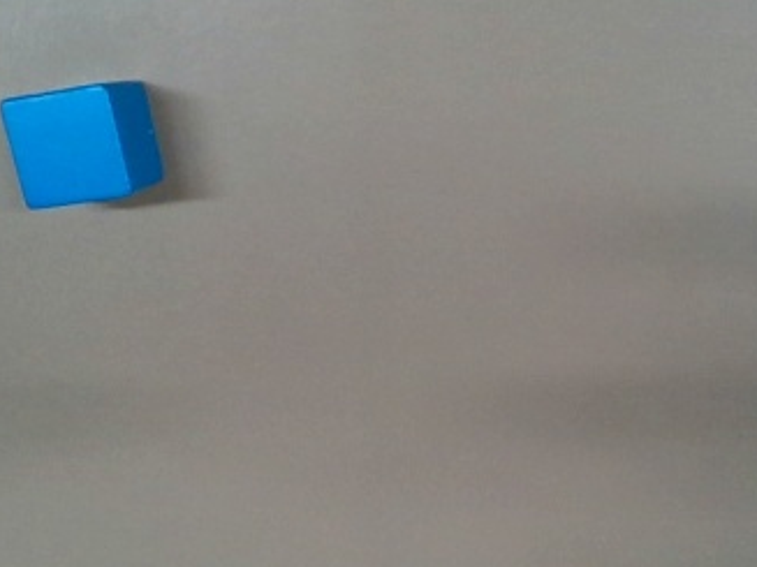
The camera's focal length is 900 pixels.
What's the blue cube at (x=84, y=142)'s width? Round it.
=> I'd say 6 cm.
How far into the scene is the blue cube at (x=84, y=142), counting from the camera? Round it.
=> The blue cube at (x=84, y=142) sits about 39 cm away.
